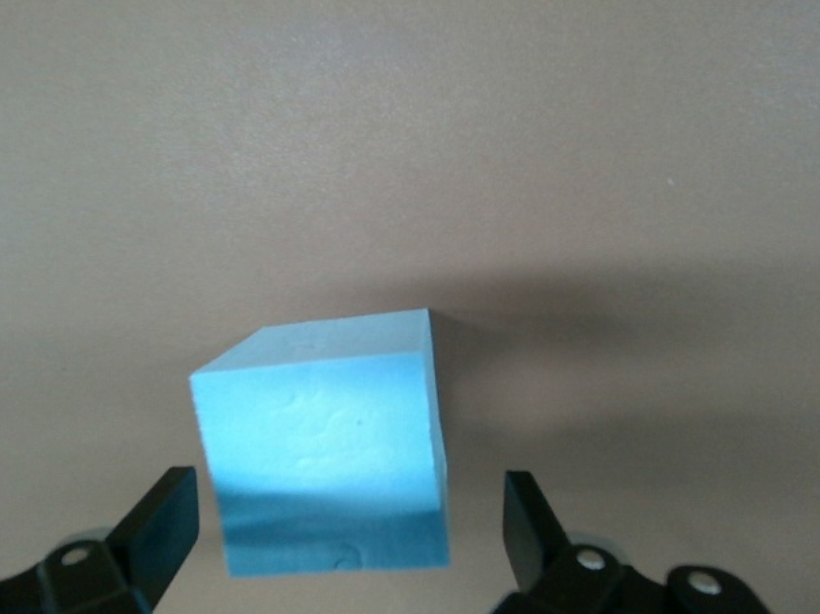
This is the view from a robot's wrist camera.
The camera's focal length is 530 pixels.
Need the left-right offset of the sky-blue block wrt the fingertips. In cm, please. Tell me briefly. Roughly 0.6 centimetres to the left for the sky-blue block.
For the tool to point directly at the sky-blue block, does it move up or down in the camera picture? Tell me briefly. Move the hand up.
